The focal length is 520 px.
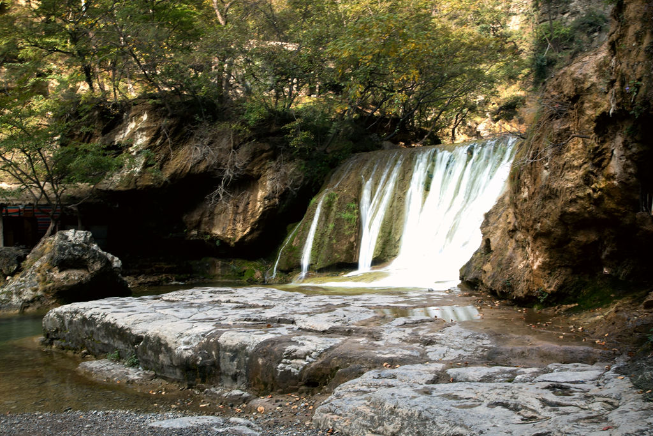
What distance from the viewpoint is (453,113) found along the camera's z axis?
22.5 metres

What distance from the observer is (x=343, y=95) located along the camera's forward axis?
1714 cm

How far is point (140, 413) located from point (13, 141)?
12.9 metres

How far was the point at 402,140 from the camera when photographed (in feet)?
70.2

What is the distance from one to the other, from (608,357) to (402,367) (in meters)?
1.81

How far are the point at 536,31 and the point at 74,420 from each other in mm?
18195

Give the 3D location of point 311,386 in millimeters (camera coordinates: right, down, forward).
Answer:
(-144, 1619, 5000)

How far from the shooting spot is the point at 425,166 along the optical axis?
14812 mm

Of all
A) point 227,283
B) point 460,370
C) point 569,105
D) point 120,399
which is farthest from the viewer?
point 227,283

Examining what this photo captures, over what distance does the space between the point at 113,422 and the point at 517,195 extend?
6167mm

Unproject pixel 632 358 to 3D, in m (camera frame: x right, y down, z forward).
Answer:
(2.62, 1.20, 4.45)

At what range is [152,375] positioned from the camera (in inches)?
245

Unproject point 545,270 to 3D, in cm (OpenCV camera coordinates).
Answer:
(298, 71, 706)

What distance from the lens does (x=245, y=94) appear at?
59.9 feet

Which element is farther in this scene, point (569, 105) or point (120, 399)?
point (569, 105)

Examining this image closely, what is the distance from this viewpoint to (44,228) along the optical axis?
66.3ft

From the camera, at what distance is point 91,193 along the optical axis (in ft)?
57.2

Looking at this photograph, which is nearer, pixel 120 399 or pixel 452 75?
pixel 120 399

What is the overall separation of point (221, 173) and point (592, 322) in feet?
44.2

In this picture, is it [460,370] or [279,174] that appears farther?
[279,174]

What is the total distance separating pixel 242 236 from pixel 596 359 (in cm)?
1354

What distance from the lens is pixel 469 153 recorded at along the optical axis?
14172mm

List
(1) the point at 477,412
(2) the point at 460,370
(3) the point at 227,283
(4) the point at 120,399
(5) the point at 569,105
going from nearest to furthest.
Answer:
(1) the point at 477,412, (2) the point at 460,370, (4) the point at 120,399, (5) the point at 569,105, (3) the point at 227,283
